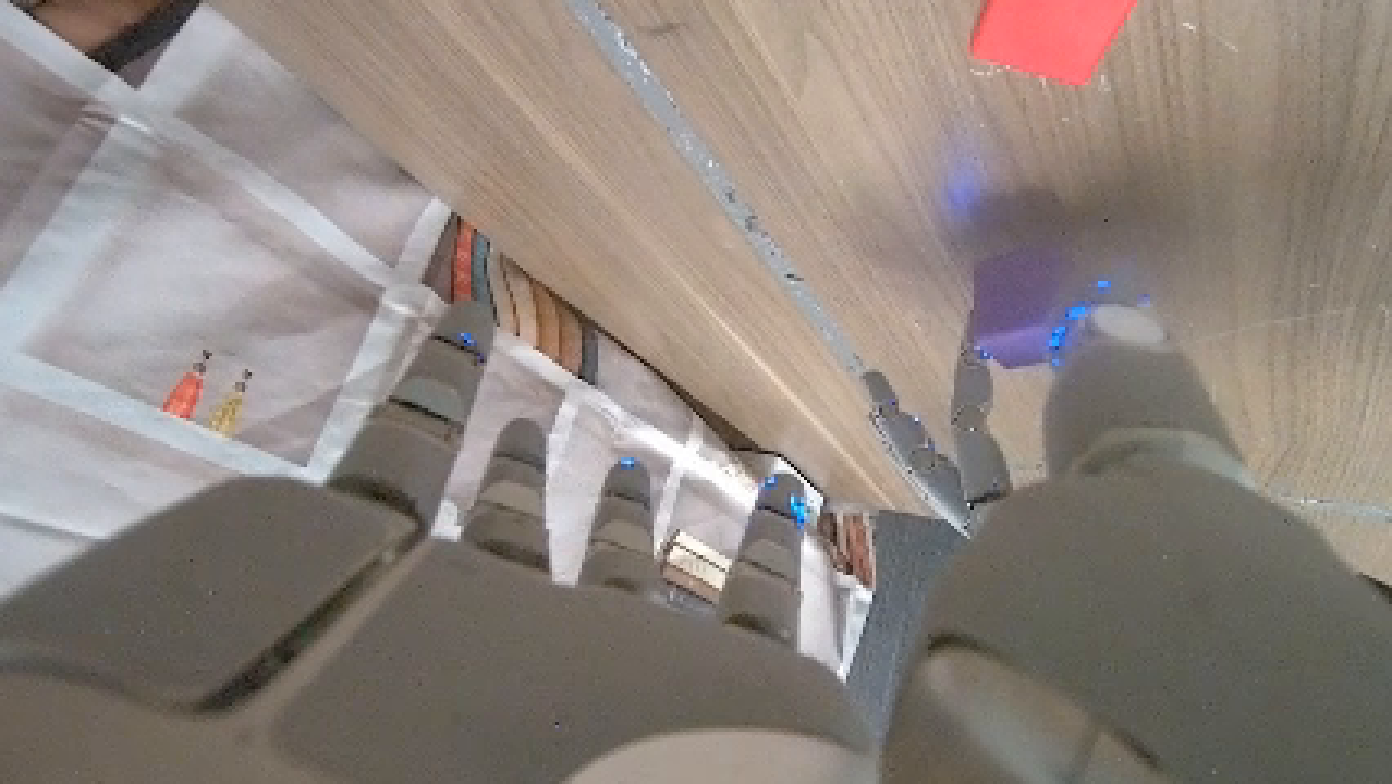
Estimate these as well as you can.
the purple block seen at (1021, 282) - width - 4 centimetres.
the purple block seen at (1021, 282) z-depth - 35 centimetres.
